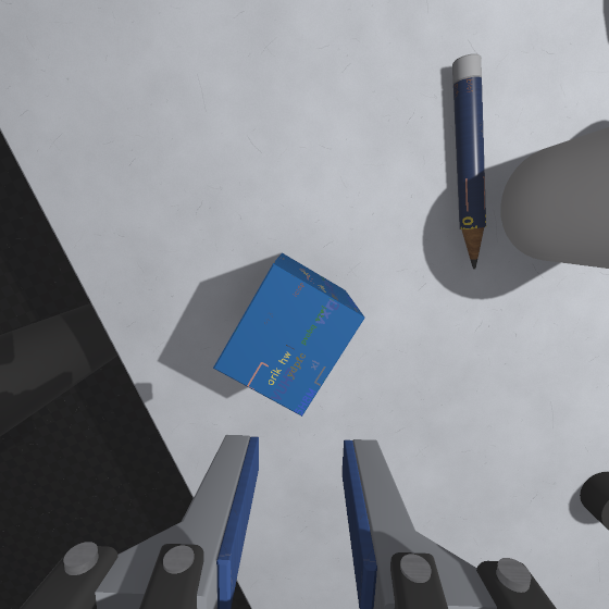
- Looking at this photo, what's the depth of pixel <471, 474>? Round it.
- 0.31m
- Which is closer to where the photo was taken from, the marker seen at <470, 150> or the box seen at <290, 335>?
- The box
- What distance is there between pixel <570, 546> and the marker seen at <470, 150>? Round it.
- 0.33m
